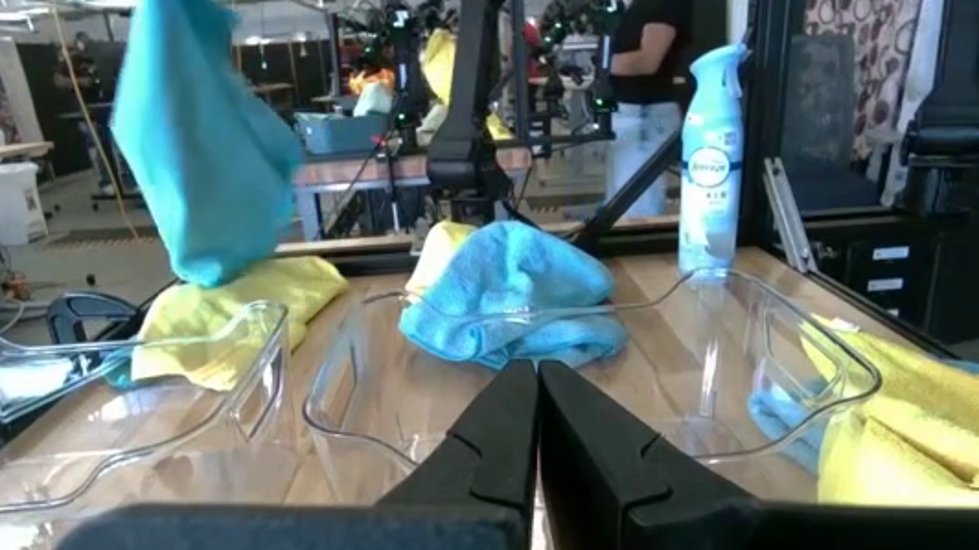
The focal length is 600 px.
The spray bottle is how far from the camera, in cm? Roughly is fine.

Around 61 cm

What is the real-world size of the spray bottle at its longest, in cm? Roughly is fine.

Around 23 cm

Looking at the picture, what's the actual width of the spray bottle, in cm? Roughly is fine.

Around 6 cm

